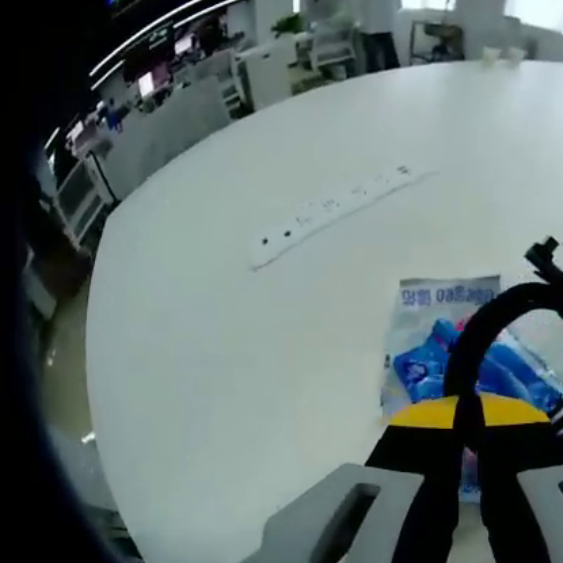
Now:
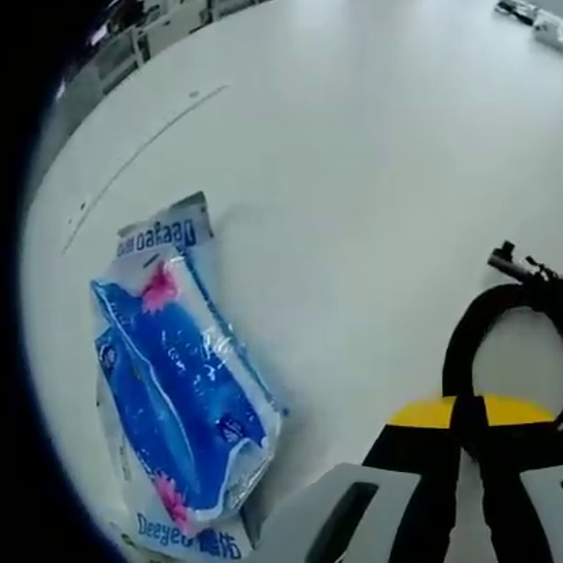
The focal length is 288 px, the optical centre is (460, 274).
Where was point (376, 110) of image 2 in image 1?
out of view
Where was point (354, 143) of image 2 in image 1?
[561, 252]
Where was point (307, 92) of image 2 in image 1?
[513, 202]
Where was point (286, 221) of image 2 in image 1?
hidden
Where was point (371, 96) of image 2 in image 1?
[557, 215]
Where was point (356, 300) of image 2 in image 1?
out of view
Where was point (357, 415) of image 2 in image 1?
out of view
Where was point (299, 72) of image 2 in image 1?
[496, 179]
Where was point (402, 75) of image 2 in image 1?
out of view
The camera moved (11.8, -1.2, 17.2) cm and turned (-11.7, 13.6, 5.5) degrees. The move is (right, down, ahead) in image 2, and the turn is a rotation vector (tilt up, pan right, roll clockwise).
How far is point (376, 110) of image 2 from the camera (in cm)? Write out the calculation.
Match in image 1: out of view, so can't triangulate
Estimated depth ≈ 21.6 cm
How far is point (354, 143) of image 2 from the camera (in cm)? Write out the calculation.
Match in image 1: (561, 252)
Lens distortion: too large to triangulate
Estimated depth ≈ 19.2 cm
